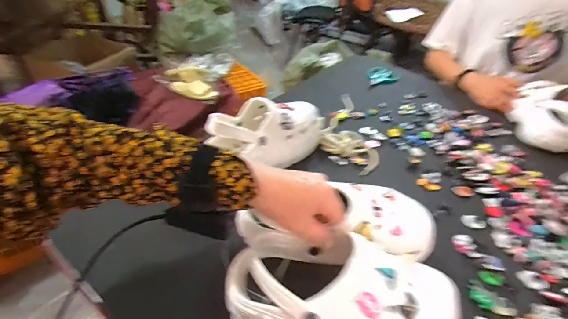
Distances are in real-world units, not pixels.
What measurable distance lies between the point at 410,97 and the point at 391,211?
56.2 cm

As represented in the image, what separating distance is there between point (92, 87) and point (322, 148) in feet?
4.03

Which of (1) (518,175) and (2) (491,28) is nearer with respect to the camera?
(1) (518,175)

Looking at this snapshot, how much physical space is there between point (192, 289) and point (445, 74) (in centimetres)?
106.4

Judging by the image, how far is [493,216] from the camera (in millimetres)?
533

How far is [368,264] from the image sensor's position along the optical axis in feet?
1.02

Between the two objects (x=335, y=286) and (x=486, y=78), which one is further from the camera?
(x=486, y=78)

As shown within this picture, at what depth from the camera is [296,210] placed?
0.30 meters

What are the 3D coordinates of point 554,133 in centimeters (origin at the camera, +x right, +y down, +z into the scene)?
(60.2, -5.8, 67.6)

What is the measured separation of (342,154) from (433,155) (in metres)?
0.20

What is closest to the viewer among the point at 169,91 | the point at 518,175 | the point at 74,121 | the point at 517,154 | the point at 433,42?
the point at 74,121

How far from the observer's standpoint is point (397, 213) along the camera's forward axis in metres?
0.38

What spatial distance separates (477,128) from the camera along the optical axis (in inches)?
28.99

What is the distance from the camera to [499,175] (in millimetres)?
597

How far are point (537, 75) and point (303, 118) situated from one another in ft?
2.71

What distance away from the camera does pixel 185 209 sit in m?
0.31

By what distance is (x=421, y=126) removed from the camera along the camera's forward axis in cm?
73.9

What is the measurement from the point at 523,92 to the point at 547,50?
224 mm

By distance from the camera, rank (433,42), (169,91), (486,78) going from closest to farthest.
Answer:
(486,78) → (433,42) → (169,91)

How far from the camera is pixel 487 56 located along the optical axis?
0.94 meters

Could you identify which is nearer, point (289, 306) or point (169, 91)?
point (289, 306)

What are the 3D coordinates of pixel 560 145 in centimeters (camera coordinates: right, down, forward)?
(62.1, -3.1, 68.2)

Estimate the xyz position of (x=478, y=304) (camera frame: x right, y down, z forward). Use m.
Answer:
(0.259, 0.193, 0.403)
